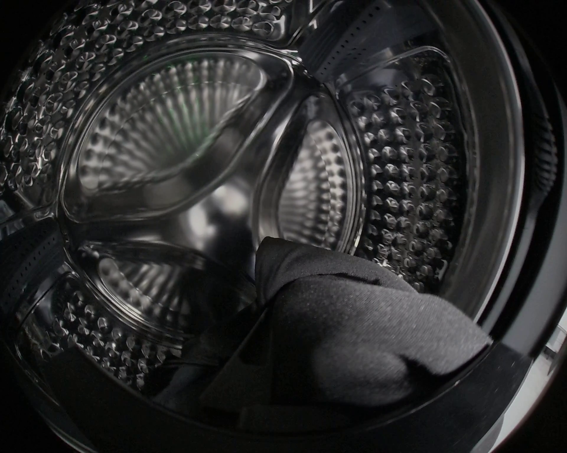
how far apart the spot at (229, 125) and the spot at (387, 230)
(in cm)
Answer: Around 29.9 cm.
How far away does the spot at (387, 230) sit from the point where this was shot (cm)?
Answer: Around 24.9 cm.
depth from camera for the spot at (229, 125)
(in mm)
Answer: Around 153 mm.
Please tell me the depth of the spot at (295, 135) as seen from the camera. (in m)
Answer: Around 0.195 m.
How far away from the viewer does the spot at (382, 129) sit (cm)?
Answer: Around 18.1 cm.
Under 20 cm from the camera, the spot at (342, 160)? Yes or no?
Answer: No.
